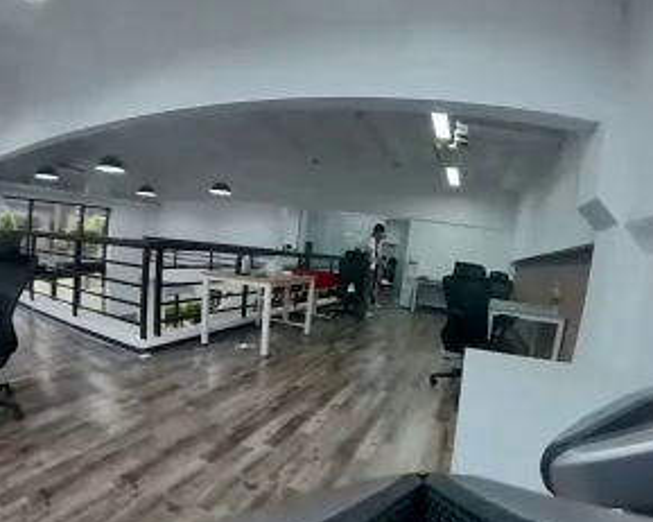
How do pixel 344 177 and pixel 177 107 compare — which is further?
pixel 344 177

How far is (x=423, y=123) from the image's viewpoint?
4881mm

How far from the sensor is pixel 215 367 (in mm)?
2889

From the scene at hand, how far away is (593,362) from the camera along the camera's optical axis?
1545 mm

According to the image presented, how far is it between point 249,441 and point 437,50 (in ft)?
8.869

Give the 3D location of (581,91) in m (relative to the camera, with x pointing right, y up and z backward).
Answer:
(1.544, 1.176, -1.721)

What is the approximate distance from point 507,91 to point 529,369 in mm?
1807

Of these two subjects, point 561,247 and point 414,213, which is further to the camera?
point 414,213

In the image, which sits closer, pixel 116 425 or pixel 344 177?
pixel 116 425

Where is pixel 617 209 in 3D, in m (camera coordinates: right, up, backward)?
(1.662, 0.374, -1.538)

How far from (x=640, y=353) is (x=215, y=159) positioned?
5.686m

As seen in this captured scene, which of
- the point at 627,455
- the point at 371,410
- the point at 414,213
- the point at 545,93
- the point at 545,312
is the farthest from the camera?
the point at 414,213

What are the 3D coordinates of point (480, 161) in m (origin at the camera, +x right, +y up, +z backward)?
(2.424, 1.709, -5.179)

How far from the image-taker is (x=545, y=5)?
1811 mm

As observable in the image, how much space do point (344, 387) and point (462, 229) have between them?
13.410 feet

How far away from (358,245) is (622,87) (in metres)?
4.493

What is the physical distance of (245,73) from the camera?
2713 millimetres

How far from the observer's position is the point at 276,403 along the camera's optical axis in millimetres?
2293

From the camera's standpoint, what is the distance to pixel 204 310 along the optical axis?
11.516ft

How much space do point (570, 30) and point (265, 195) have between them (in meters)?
4.538

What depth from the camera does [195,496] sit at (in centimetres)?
129.4

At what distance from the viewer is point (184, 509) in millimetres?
1203

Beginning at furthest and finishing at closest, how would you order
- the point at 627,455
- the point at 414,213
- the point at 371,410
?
the point at 414,213, the point at 371,410, the point at 627,455
